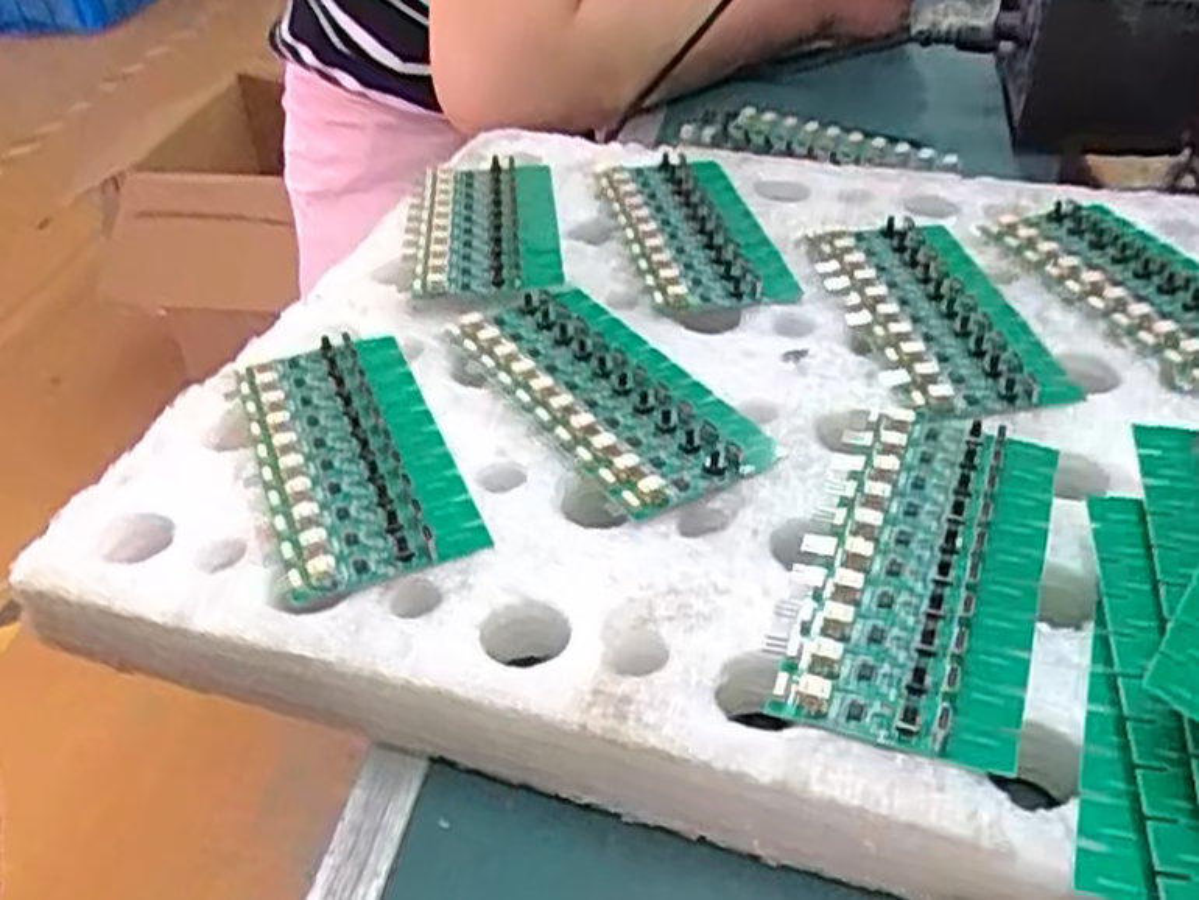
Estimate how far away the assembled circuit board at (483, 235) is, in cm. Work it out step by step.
Edge pixels: (404, 228), (558, 228)
Physical size ≈ 7.1 cm
Size in pixels = 558 − 404 = 154 px
Focal length ≈ 1170 px
Depth = focal length × physical size ÷ size in pixels = 1170 × 7.1 ÷ 154 = 53.9 cm
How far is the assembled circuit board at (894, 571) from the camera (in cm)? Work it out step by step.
Edge pixels: (935, 418), (889, 749)
Physical size ≈ 9.9 cm
Size in pixels = √((935 − 889)² + (749 − 418)²) = 334 px
Depth = focal length × physical size ÷ size in pixels = 1170 × 9.9 ÷ 334 = 34.7 cm
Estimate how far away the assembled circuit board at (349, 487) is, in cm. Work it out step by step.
Edge pixels: (321, 337), (403, 575)
Physical size ≈ 8.7 cm
Size in pixels = √((403 − 321)² + (575 − 337)²) = 252 px
Depth = focal length × physical size ÷ size in pixels = 1170 × 8.7 ÷ 252 = 40.4 cm
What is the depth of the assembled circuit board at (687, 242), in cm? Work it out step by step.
Edge pixels: (597, 174), (799, 300)
Physical size ≈ 10.7 cm
Size in pixels = √((799 − 597)² + (300 − 174)²) = 238 px
Depth = focal length × physical size ÷ size in pixels = 1170 × 10.7 ÷ 238 = 52.6 cm
